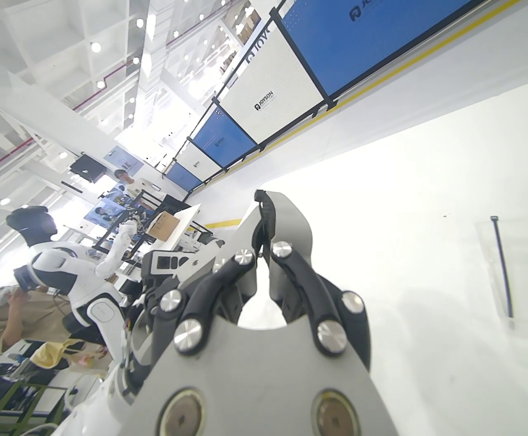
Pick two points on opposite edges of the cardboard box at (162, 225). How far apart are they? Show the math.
True span ≈ 24.4 cm
Edge pixels: (154, 237), (171, 214)
Span in pixels = sqrt((171 - 154)^2 + (237 - 214)^2) = 29 px
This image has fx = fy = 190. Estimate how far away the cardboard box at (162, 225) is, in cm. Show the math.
Distance from the camera = focal length * true span / span in pixels = 190 * 24.4 / 29 = 159.9 cm
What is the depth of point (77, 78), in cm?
333.8
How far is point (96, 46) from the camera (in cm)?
321.9
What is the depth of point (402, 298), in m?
0.23
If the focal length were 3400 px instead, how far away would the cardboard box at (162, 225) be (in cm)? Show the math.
Distance from the camera = focal length * true span / span in pixels = 3400 * 24.4 / 29 = 2860.7 cm
